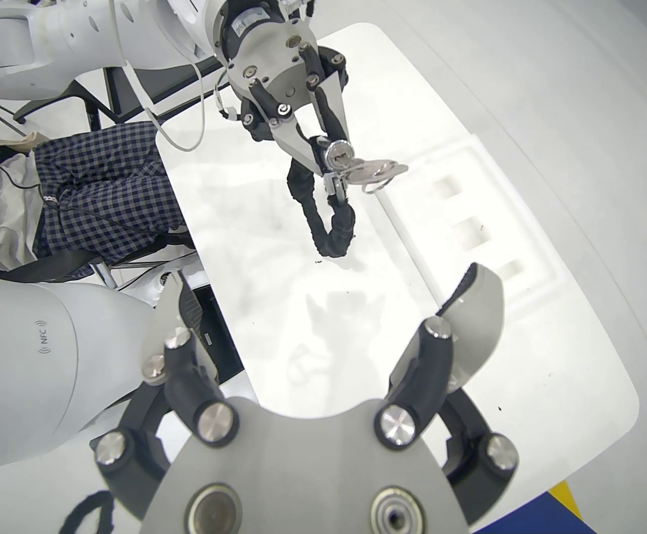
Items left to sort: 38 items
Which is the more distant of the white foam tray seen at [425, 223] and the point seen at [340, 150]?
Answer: the white foam tray
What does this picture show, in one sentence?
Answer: A robot arm's gripper holds a small bunch of shiny metal items with a black strap over a white table, while another gripper is open in the foreground and a person in checked clothing sits to the left.
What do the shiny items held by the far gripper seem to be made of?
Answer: Metal
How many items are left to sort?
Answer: 38 items
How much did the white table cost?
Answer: Can't tell from the photo
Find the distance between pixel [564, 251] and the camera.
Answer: roughly 957 millimeters
